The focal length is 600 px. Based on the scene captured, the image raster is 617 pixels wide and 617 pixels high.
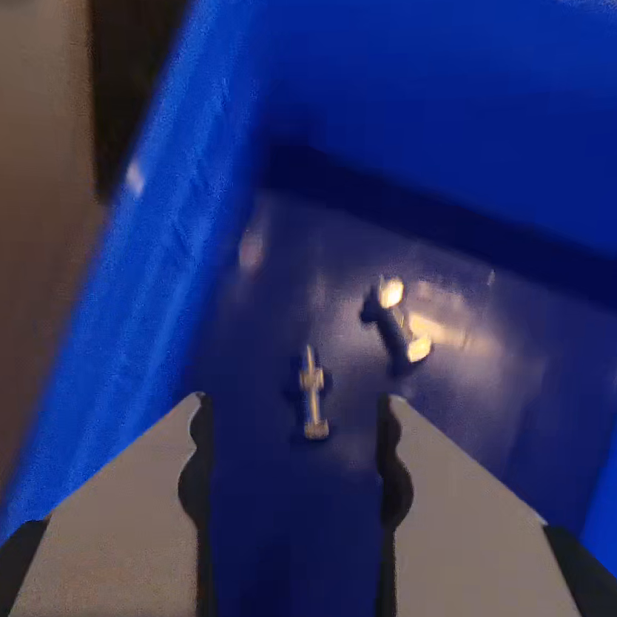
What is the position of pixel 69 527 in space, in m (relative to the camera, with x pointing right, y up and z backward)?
(-0.037, -0.034, -0.085)

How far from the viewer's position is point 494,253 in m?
0.28

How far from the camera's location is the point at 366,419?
25.8 cm

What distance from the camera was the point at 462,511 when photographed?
0.09 m

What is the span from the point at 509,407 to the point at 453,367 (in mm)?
30

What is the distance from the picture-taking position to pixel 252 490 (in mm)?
246

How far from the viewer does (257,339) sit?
267mm

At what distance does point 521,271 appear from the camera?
11.05 inches

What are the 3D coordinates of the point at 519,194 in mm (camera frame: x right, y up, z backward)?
(89, 43, -273)

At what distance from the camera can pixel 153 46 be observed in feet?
1.00

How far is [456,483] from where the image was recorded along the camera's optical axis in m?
0.10

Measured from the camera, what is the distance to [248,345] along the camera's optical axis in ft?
0.87

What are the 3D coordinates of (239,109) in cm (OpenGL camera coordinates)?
(-2.5, 6.6, -23.7)
